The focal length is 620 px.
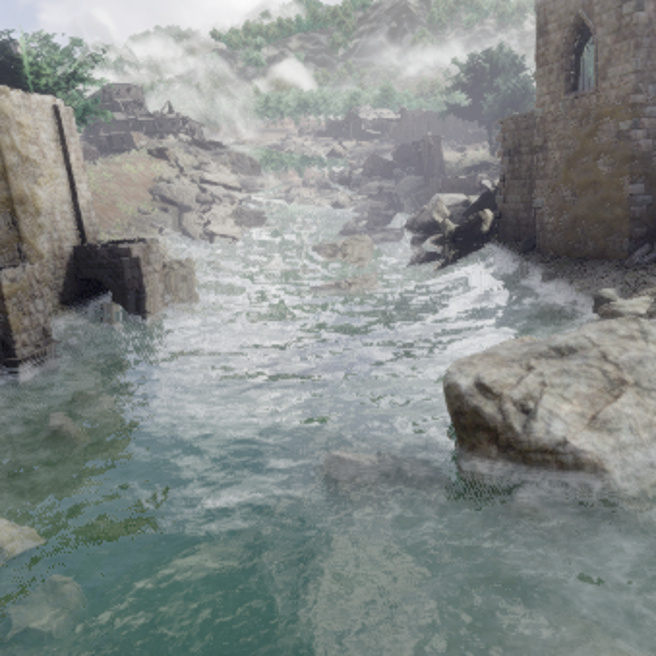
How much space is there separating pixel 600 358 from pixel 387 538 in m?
6.21

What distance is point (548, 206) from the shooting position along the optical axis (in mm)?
29700

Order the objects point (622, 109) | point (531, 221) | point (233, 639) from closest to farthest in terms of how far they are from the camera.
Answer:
point (233, 639), point (622, 109), point (531, 221)

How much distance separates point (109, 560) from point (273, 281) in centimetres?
2438

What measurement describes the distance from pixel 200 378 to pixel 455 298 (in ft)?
41.5

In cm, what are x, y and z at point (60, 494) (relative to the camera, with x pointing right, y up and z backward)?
(-647, -405, -1479)

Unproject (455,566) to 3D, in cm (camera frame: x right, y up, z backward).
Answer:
(251, -471, -1214)

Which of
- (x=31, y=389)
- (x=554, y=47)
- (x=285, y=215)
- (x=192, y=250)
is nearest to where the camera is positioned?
(x=31, y=389)

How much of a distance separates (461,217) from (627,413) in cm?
3027

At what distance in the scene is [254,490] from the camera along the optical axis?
1534 cm

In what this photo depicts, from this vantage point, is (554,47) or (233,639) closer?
(233,639)

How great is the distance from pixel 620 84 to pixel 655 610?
21069 millimetres

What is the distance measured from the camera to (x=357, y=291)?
33147mm

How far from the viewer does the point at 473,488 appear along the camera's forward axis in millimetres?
13122

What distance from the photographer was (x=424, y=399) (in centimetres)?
2001

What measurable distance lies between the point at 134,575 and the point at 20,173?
2031cm

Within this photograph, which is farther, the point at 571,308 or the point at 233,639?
the point at 571,308

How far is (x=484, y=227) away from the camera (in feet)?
123

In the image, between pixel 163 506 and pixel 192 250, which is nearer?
pixel 163 506

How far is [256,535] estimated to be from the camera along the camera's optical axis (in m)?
13.6

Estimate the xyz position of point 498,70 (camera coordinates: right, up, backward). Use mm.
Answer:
(20014, 30222, -74079)

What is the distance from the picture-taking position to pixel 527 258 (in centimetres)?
3065

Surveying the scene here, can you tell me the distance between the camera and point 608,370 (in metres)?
13.8
